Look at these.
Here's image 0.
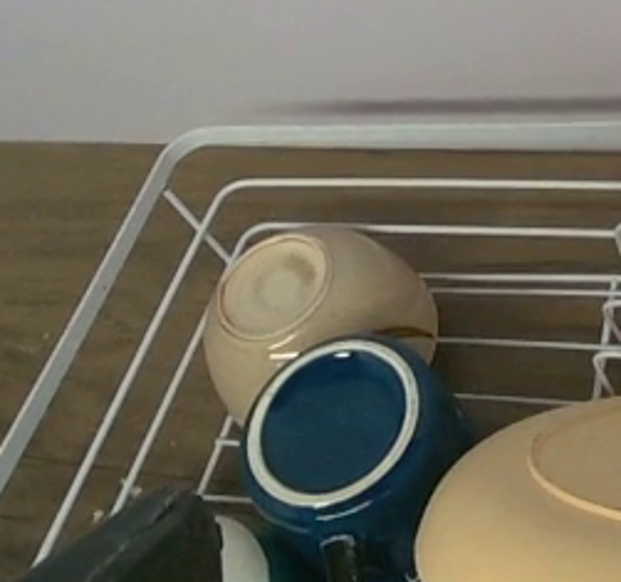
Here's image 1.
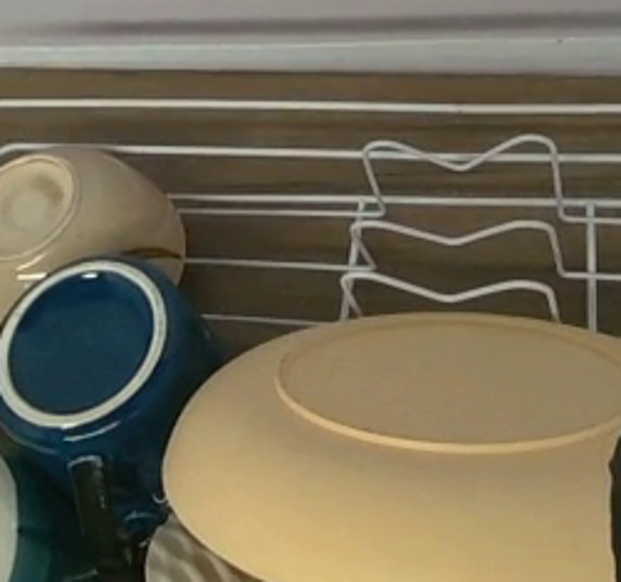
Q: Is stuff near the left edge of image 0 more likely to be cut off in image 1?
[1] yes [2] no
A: [1] yes
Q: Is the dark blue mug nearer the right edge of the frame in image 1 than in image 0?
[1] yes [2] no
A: [2] no
